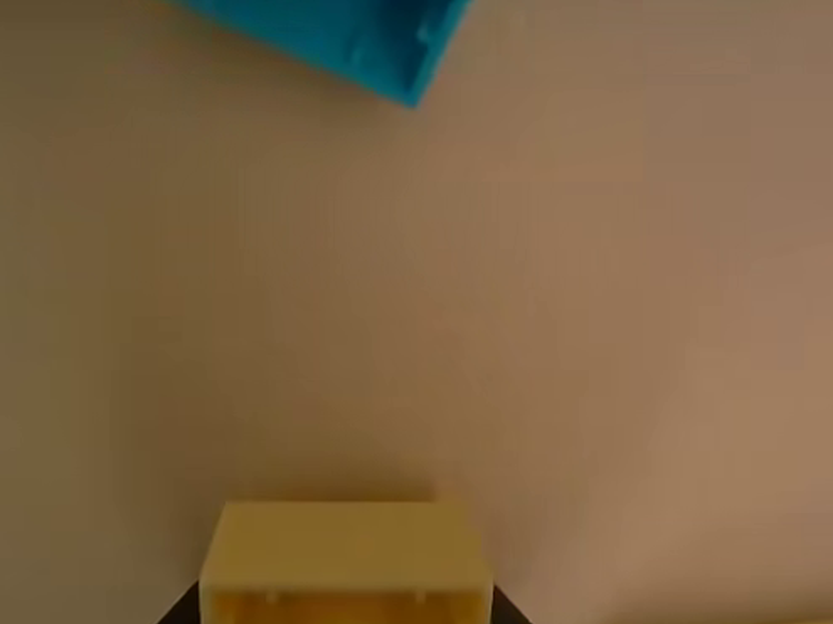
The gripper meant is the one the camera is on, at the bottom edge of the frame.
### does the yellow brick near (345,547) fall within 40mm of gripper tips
yep

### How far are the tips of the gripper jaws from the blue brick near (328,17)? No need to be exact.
about 8cm

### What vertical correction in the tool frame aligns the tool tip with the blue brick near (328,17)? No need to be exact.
8cm up

